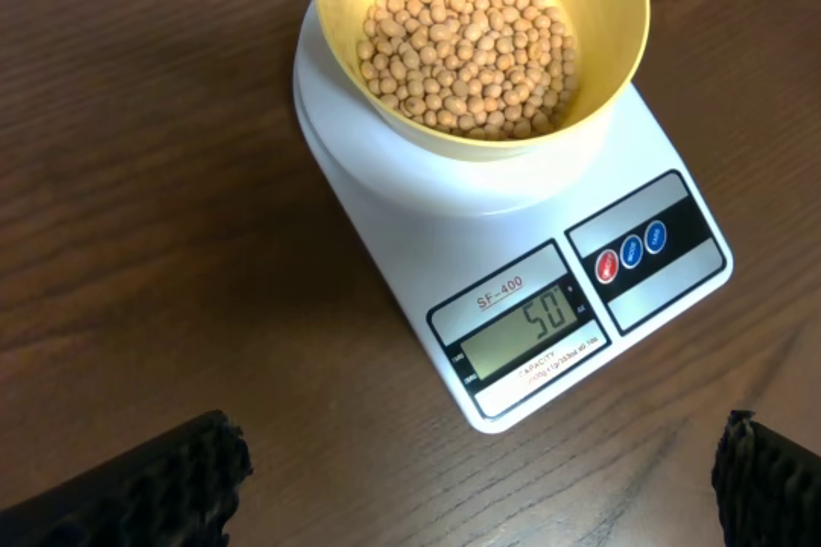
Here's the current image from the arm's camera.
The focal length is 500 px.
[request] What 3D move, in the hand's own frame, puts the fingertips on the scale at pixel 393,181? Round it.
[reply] 0.04 m to the left, then 0.02 m up, then 0.14 m forward
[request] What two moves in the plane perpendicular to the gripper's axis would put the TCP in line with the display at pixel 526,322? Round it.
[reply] 0.02 m to the right, then 0.04 m down
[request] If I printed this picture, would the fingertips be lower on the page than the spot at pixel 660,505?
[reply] no
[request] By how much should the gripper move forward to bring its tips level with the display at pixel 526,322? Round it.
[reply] 0.12 m
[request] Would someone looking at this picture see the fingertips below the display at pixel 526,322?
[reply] yes
